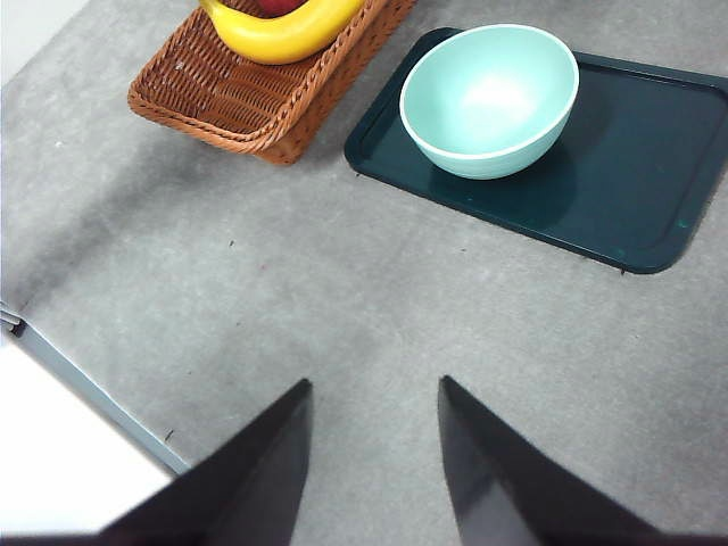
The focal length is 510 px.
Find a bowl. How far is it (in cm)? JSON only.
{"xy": [489, 101], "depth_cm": 40.3}
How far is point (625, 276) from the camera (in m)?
0.326
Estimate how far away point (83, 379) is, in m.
0.420
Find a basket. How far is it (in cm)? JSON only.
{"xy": [251, 104], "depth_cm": 50.2}
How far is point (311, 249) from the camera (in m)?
0.410
